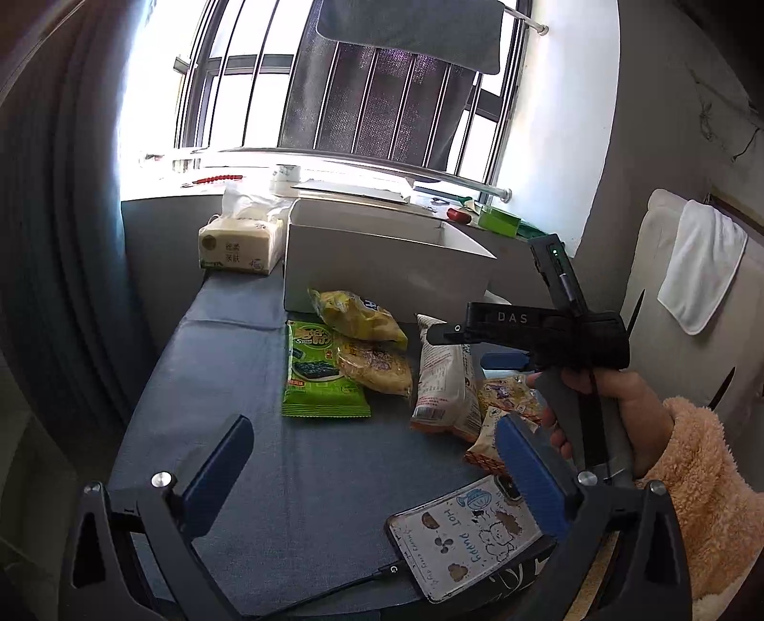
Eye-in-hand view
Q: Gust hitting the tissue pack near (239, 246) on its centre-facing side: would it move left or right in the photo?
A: left
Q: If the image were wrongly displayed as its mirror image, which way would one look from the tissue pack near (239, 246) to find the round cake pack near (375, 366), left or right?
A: left
